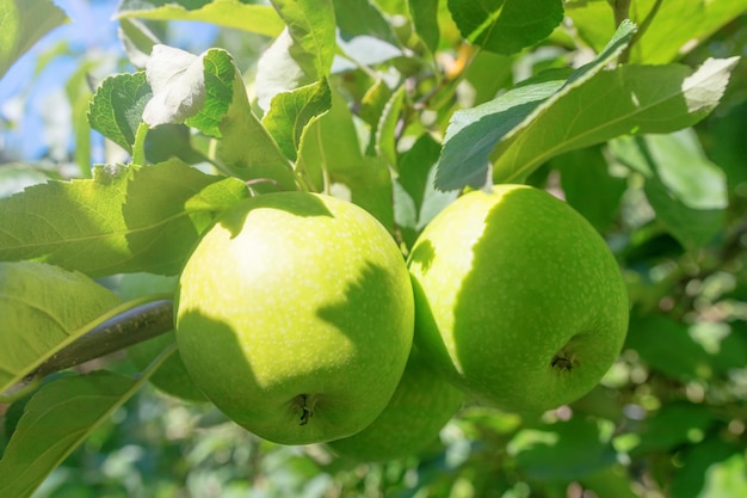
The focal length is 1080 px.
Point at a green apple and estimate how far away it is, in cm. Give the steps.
Position in the image: (297, 317)
Endpoints: (278, 192), (316, 441)
Size in the image = √((316 - 278)² + (441 - 192)²) = 252 px
True size ≈ 7.8 cm
Depth = focal length · true size / size in the image = 1080 · 7.8 / 252 = 33.4 cm
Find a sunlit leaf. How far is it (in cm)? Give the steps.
Position in the image: (519, 125)
Endpoints: (436, 180), (634, 30)
Size in the image = √((634 - 436)² + (180 - 30)²) = 248 px
True size ≈ 7.5 cm
Depth = focal length · true size / size in the image = 1080 · 7.5 / 248 = 32.7 cm
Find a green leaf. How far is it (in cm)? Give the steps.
Position in the image: (604, 121)
Endpoints: (492, 154), (735, 63)
Size in the image = √((735 - 492)² + (154 - 63)²) = 259 px
True size ≈ 9.1 cm
Depth = focal length · true size / size in the image = 1080 · 9.1 / 259 = 37.9 cm
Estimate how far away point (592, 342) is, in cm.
37.1
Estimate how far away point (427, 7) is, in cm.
44.2
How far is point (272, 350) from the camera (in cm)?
32.6
